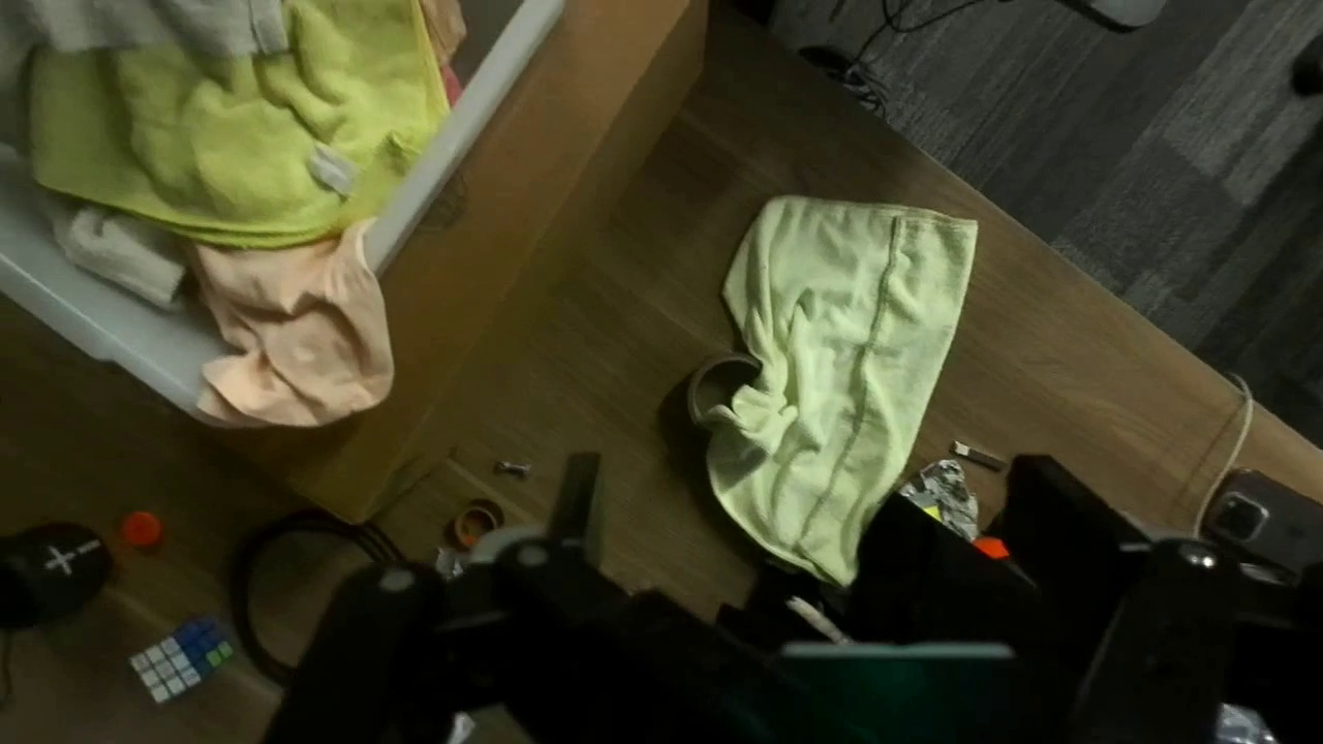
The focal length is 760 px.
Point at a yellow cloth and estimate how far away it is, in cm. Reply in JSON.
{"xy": [239, 134], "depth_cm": 44.1}
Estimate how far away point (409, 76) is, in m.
0.462
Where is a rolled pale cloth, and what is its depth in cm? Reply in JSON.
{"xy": [125, 253], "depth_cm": 45.2}
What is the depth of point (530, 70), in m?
0.499
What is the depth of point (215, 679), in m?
0.847
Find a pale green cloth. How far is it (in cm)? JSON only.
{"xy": [847, 363], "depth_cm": 78.4}
